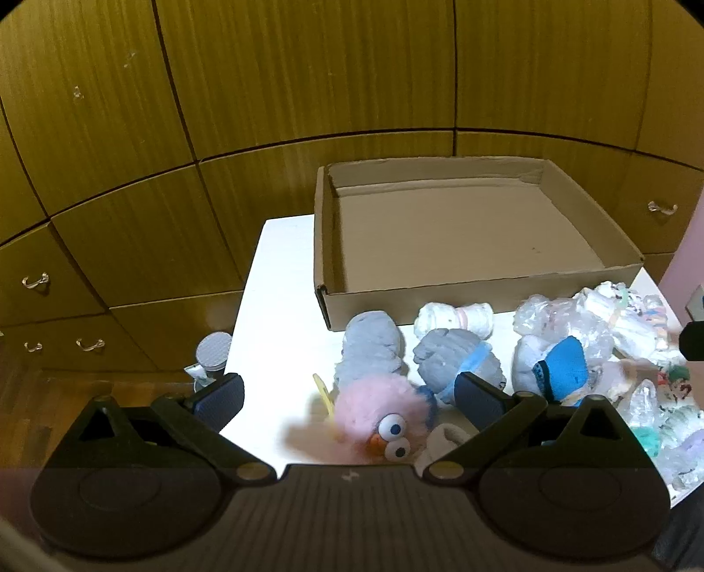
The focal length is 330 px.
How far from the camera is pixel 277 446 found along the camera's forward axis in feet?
0.609

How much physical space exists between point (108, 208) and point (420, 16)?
51.3cm

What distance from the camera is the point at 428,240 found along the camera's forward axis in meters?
0.324

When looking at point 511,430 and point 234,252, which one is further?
point 234,252

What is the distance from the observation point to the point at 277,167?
0.388 metres

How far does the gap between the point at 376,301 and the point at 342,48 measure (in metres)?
0.289

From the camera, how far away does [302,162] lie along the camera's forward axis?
385 mm

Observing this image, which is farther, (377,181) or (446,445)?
(377,181)

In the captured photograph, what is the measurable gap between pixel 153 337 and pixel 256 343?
509mm

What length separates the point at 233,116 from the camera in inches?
13.30

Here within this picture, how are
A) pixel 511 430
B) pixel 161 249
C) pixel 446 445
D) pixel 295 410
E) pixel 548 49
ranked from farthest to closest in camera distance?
pixel 161 249 → pixel 548 49 → pixel 295 410 → pixel 446 445 → pixel 511 430

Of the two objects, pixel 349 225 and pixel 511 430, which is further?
pixel 349 225

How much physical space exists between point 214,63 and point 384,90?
0.204m

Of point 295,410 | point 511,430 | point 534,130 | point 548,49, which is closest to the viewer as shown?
point 511,430

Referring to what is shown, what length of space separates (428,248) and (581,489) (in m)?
0.285

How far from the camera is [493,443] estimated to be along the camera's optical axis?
0.066m

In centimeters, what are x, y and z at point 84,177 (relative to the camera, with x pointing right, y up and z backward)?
(-41.2, 17.7, -35.5)

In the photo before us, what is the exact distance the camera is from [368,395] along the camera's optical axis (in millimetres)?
153

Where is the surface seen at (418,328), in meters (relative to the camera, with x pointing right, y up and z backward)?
(0.045, -0.024, -0.213)

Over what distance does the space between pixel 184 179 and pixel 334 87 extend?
23.2 cm

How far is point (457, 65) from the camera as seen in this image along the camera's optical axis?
0.308m

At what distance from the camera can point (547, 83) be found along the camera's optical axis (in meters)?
0.310

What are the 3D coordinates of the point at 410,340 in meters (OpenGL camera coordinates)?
(0.041, -0.034, -0.221)
